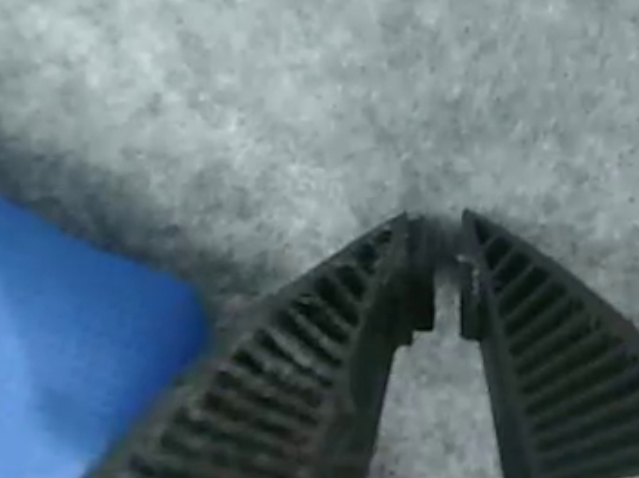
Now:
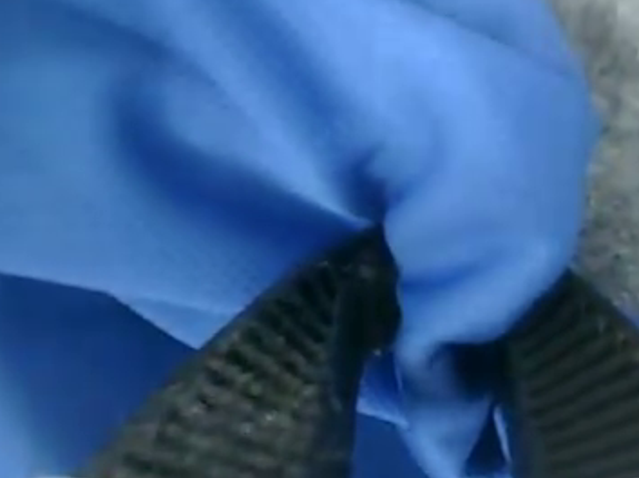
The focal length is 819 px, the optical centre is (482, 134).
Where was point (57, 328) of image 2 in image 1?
out of view
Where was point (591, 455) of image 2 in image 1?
on the gripper
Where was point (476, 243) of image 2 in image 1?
out of view
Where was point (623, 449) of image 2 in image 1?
on the gripper
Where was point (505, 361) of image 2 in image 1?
on the gripper
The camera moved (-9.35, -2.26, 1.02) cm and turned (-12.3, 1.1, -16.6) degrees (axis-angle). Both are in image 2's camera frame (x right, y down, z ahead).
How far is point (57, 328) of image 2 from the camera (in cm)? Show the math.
Match in image 1: out of view, so can't triangulate
Depth ≈ 12.1 cm
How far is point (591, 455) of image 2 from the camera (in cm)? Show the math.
Match in image 1: it moves with the camera, so can't triangulate
Depth ≈ 8.4 cm
